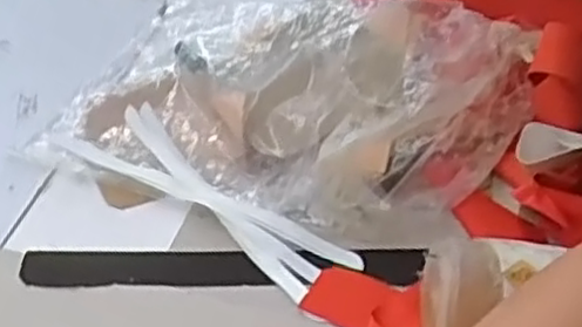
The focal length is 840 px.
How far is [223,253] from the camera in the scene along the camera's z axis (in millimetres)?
495

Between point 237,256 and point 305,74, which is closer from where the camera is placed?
point 237,256

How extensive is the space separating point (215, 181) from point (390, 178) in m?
0.12

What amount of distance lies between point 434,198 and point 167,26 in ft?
0.98

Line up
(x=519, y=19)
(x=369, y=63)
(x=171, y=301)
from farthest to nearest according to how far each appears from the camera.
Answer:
1. (x=519, y=19)
2. (x=369, y=63)
3. (x=171, y=301)

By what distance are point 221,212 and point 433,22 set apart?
0.21 meters

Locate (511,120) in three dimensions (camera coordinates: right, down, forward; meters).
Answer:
(0.145, -0.029, 0.569)

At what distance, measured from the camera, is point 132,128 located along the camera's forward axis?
0.60 m

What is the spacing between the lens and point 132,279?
47.8 centimetres

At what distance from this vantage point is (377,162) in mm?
531

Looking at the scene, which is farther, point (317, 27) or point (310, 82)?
point (317, 27)

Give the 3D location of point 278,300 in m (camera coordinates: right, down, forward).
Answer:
(-0.007, 0.076, 0.467)

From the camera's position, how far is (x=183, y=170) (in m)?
0.55

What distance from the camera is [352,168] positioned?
1.696ft

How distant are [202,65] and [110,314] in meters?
0.25

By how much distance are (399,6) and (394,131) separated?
14.4 cm

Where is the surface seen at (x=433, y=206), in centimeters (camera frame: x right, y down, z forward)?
(8.6, 2.6, 52.0)

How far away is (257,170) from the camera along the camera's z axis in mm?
550

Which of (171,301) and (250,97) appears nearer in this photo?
(171,301)

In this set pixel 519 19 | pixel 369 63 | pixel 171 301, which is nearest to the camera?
pixel 171 301

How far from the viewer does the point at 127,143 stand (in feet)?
1.94

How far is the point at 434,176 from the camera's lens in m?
0.53

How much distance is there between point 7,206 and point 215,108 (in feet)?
0.53
